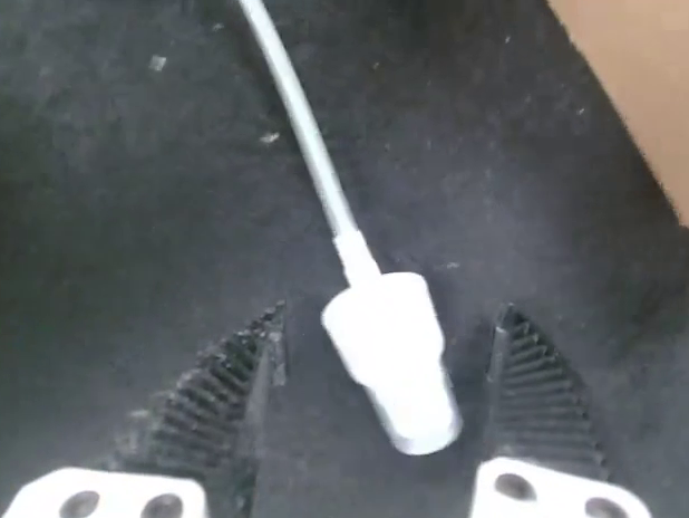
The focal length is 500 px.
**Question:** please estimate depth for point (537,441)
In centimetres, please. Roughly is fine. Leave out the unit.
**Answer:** 9

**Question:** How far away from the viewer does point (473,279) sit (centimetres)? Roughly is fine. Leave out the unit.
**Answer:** 13

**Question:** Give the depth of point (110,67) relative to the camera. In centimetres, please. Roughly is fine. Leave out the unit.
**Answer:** 12

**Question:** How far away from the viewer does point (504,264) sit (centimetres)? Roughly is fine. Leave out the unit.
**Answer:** 13

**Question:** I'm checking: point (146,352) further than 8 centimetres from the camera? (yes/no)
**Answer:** yes

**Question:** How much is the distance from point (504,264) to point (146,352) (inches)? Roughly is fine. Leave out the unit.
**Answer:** 4

